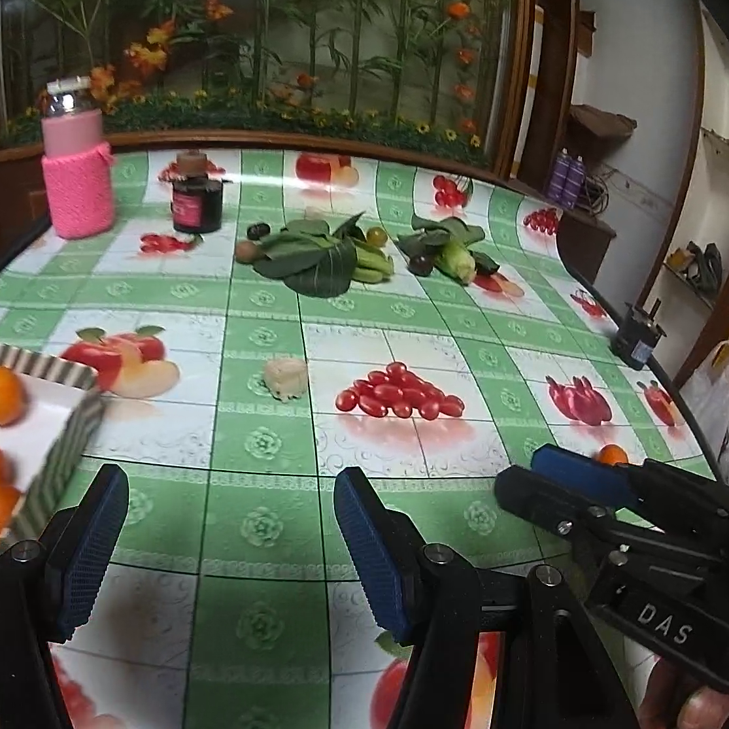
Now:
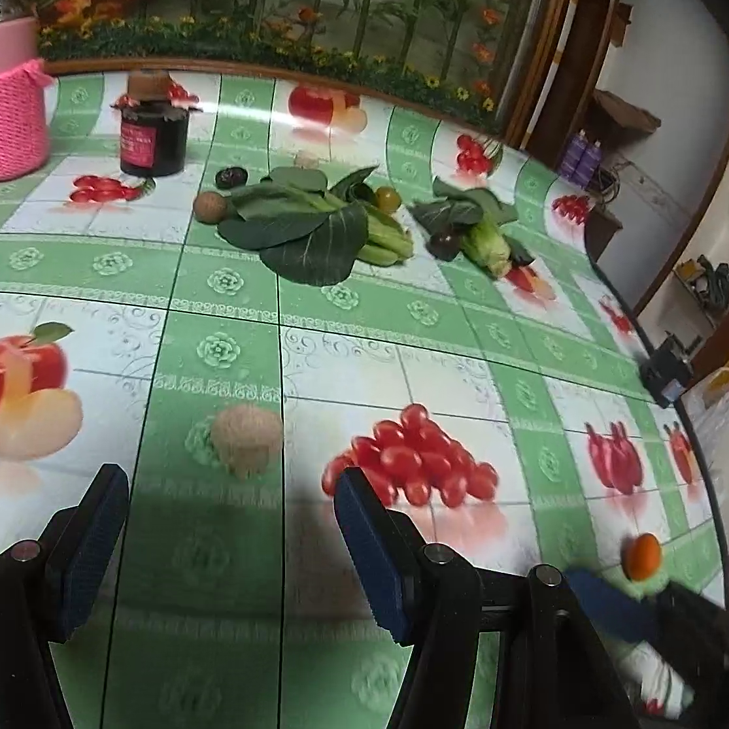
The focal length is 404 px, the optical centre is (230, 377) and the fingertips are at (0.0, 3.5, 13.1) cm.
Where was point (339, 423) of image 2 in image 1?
[344, 372]
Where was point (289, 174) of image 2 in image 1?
[300, 225]
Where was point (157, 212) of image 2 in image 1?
[207, 258]
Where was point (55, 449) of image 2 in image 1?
[163, 392]
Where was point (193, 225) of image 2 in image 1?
[235, 265]
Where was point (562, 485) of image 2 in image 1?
[523, 413]
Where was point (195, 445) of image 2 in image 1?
[254, 386]
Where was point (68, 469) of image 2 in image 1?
[173, 401]
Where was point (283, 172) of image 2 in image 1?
[295, 223]
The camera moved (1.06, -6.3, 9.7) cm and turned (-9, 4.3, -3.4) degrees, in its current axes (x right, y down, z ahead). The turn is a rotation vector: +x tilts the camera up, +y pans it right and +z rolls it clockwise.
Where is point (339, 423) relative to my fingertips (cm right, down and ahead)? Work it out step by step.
Same point in image 1: (344, 372)
Lens distortion: small
Without the rotation = (344, 372) rotated by (9, -4.3, 3.4) degrees = (315, 314)
Disparity in y = 314 − 423 = -109 px
Pixels from centre = 314 − 377 = -63 px
Depth = (focal length × move down − pixels from centre × move ahead) ÷ disparity = (404 × (-6.3) − (-63) × 9.7) ÷ (-109) = (-2545.2 − (-611.1)) ÷ (-109) = -1934.1 ÷ (-109) = 17.7 cm
Right of the camera ≈ 5.0 cm
Down from the camera ≈ 2.1 cm
From the fingertips = (right, down, depth) − fingertips = (5.0, 2.1, 17.7) − (0.0, 3.5, 13.1) = (5.0, -1.4, 4.6) cm
Is that point where the fingertips would close? no
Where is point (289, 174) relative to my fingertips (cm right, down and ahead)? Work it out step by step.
Same point in image 1: (300, 225)
Lens distortion: too large to triangulate
Estimated depth ≈ 26.6 cm
Right of the camera ≈ 4.3 cm
Down from the camera ≈ -14.8 cm
From the fingertips = (right, down, depth) − fingertips = (4.3, -14.8, 26.6) − (0.0, 3.5, 13.1) = (4.3, -18.3, 13.5) cm
Is that point where the fingertips would close? no
